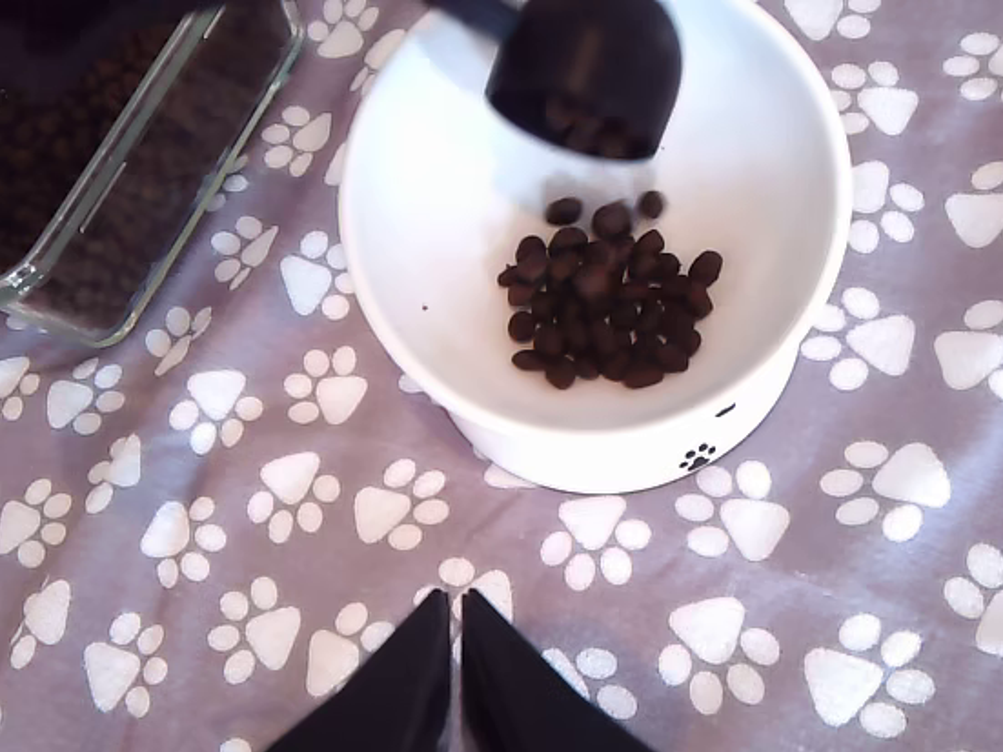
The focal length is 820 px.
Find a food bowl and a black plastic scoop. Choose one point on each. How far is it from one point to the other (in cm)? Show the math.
Food bowl: pixel (443, 186), depth ≈ 24.1 cm
Black plastic scoop: pixel (585, 77), depth ≈ 19.0 cm
Difference in the image plane ≈ 3.4 cm
Depth difference = 24.1 − 19.0 = 5.1 cm
Total distance = √(difference in the image plane² + depth difference²) = √(3.4² + 5.1²) = 6.1 cm
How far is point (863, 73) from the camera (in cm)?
28.6
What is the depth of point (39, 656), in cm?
28.6
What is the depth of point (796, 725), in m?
0.226
